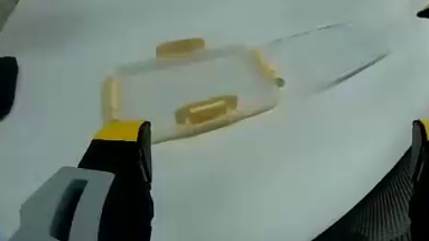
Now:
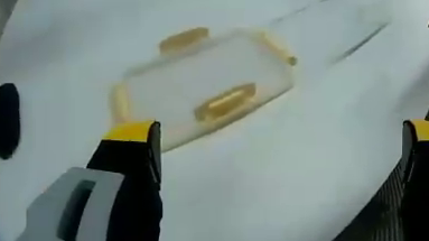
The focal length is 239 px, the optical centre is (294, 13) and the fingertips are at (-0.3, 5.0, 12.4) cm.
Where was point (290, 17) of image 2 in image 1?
[287, 40]
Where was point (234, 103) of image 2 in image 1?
[215, 112]
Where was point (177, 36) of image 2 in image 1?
[174, 42]
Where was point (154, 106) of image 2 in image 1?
[142, 104]
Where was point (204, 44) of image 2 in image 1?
[198, 54]
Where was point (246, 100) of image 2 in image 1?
[228, 111]
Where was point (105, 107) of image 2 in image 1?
[98, 94]
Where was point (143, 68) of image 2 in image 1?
[138, 69]
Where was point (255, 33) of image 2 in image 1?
[250, 51]
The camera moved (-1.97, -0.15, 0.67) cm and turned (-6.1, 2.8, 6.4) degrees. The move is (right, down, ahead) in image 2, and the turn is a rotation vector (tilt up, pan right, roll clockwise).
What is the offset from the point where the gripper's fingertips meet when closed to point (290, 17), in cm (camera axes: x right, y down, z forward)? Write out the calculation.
Match in image 1: (287, 40)
Lens distortion: small
Corrected for the turn = (287, 40) rotated by (6.1, -2.8, -6.4) degrees = (277, 16)
Shift in x = 277 − 290 = -13 px
Pixels from centre = 277 − 294 = -17 px
Depth = (focal length × move right − pixels from centre × move ahead) ÷ shift = (239 × (-1.97) − (-17) × 0.67) ÷ (-13) = (-470.83 − (-11.39)) ÷ (-13) = -459.44 ÷ (-13) = 35.3 cm
Right of the camera = (x − centre x) × depth ÷ focal length = (290 − 294) × 35.3 ÷ 239 = -0.6 cm
Down from the camera = (y − centre y) × depth ÷ focal length = (17 − 13) × 35.3 ÷ 239 = 0.6 cm
From the fingertips = (right, down, depth) − fingertips = (-0.6, 0.6, 35.3) − (-0.3, 5.0, 12.4) = (-0.3, -4.4, 22.9) cm
Between the fingers? no
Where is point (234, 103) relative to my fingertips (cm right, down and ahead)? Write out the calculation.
Match in image 1: (215, 112)
Lens distortion: too large to triangulate
Depth by eye ≈ 19.0 cm
Right of the camera ≈ -5.2 cm
Down from the camera ≈ 7.8 cm
From the fingertips = (right, down, depth) − fingertips = (-5.2, 7.8, 19.0) − (-0.3, 5.0, 12.4) = (-4.9, 2.8, 6.6) cm
Between the fingers? no
